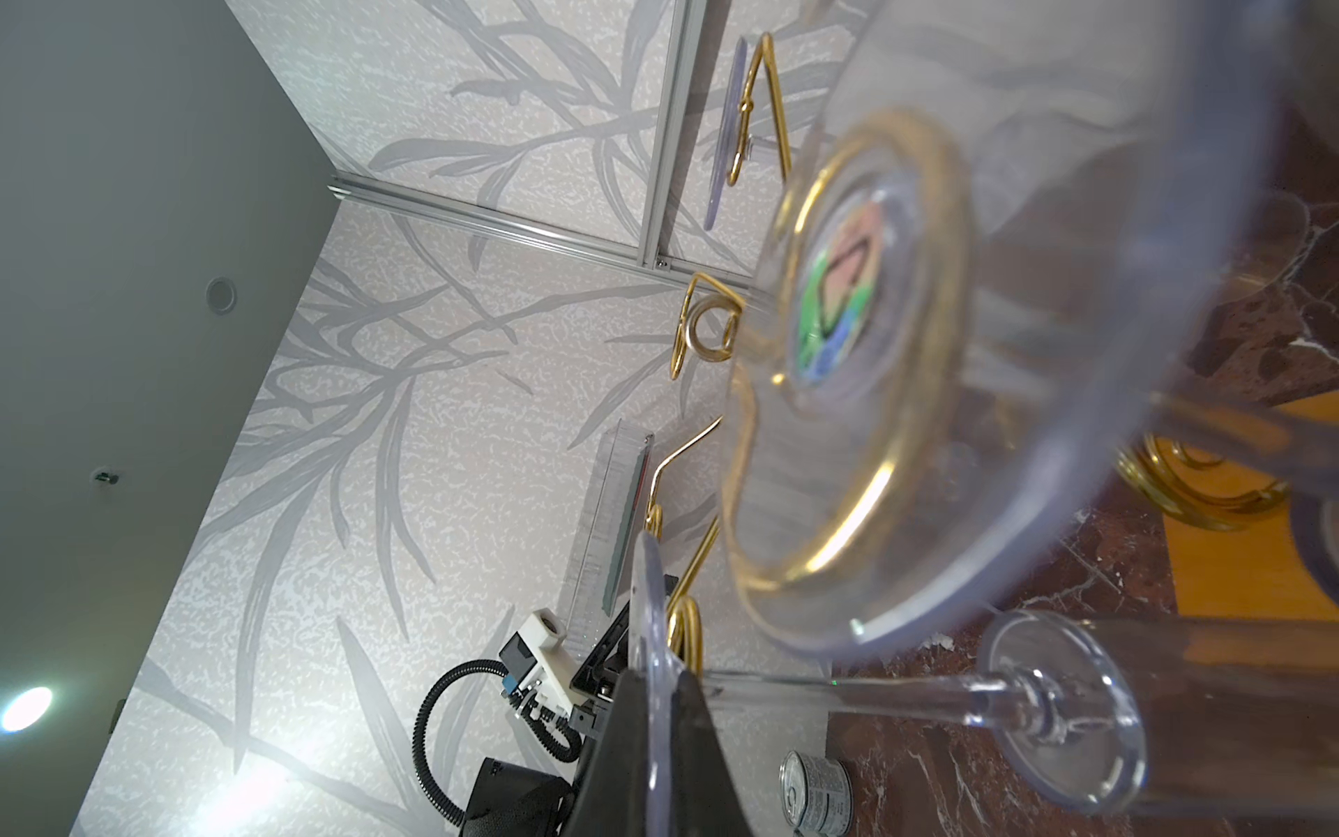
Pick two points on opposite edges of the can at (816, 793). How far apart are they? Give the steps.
Real span ≈ 8.5 cm
Edges: (781, 793), (851, 793)
Apparent span = 851 - 781 = 70 px
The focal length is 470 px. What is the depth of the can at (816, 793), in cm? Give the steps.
Depth = focal length · real span / apparent span = 470 · 8.5 / 70 = 57.1 cm
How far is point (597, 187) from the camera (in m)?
0.73
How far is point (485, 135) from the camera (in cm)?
68.3
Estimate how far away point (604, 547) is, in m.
0.74
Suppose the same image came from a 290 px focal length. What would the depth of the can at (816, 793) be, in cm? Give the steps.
Depth = focal length · real span / apparent span = 290 · 8.5 / 70 = 35.2 cm
